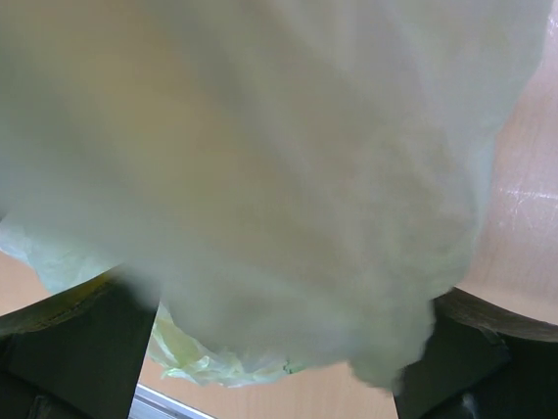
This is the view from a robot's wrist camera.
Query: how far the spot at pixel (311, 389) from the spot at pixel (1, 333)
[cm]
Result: I'd say 18.7 cm.
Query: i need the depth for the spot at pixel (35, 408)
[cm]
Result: The depth is 7.3 cm.
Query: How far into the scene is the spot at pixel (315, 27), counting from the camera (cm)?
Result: It's about 13.6 cm away.
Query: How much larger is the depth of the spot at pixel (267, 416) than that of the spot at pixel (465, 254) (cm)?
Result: The spot at pixel (267, 416) is farther by 8.3 cm.
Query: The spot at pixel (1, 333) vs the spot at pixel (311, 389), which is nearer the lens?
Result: That's the spot at pixel (1, 333).
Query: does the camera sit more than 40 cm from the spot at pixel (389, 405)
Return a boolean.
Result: False
